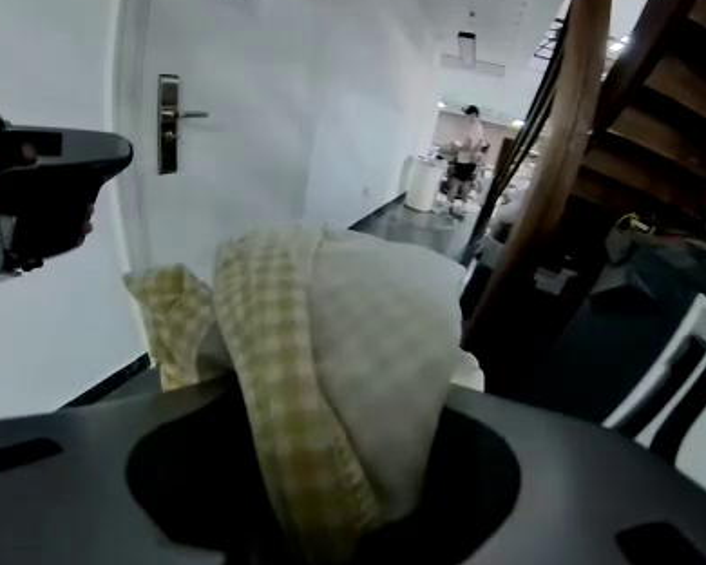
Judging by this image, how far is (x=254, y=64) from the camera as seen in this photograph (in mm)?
852

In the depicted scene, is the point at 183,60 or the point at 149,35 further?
the point at 183,60

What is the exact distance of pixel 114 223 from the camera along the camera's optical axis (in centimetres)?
67.4

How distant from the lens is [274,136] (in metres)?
1.173

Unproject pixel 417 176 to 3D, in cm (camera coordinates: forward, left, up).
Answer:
(368.3, -94.8, 150.7)

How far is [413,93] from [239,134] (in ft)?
9.175

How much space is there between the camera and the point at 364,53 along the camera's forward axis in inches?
60.09

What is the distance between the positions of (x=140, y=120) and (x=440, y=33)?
12.834ft

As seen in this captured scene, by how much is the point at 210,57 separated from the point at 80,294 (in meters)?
0.937

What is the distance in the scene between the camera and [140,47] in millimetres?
459

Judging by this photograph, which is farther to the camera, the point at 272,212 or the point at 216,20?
the point at 272,212

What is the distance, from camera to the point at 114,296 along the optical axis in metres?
0.778

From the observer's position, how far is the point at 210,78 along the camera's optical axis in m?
0.726

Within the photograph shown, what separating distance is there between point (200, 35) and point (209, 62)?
0.102m

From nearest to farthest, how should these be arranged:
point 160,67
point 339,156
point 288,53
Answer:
point 160,67
point 288,53
point 339,156

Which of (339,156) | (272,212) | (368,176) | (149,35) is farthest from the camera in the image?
(368,176)

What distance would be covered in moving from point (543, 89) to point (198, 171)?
2023 millimetres

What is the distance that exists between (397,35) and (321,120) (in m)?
1.413

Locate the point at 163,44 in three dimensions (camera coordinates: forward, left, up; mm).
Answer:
(517, 573, 709)

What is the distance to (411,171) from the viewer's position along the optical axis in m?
3.760

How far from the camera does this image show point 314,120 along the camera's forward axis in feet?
4.580

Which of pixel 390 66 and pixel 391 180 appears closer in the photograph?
pixel 390 66

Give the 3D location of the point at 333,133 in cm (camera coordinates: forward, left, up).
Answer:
(164.8, 11.9, 100.3)
